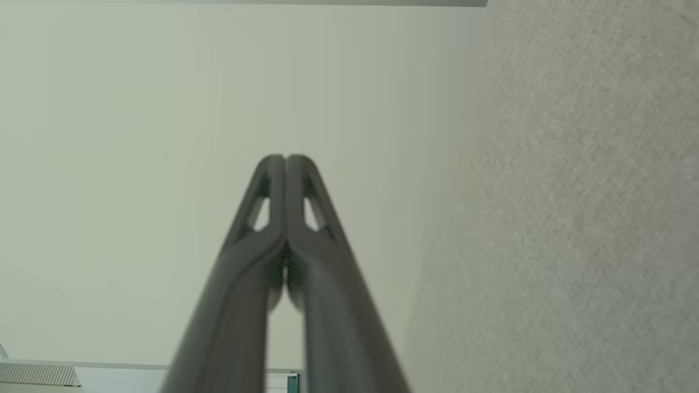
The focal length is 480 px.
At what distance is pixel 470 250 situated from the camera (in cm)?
38.5

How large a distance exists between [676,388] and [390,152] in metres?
0.649

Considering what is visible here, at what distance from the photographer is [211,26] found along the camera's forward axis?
2.103 feet

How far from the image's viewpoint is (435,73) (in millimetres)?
726

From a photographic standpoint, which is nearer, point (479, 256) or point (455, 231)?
point (479, 256)

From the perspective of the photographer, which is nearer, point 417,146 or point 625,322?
point 625,322

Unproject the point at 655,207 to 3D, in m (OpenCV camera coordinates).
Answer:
(0.116, 0.004, 0.195)

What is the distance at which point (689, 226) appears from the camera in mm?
180

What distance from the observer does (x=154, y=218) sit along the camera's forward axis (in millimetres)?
883

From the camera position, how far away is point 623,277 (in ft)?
0.700

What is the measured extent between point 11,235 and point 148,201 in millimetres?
316

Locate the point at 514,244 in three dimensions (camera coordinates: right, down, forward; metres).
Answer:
(0.100, 0.028, 0.310)

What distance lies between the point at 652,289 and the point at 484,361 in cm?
17.9

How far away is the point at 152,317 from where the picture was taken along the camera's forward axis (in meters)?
1.092

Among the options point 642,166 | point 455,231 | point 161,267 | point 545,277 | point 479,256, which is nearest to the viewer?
point 642,166

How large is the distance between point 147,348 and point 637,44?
4.074 ft

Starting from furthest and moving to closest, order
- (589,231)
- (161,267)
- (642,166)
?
(161,267)
(589,231)
(642,166)

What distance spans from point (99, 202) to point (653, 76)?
34.63 inches

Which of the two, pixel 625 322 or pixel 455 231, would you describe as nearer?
pixel 625 322

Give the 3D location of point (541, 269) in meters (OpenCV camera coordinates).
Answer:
(0.104, 0.039, 0.278)

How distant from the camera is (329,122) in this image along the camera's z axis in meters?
0.768

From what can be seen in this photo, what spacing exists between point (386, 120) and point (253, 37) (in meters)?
0.254

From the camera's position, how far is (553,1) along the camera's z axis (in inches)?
10.29
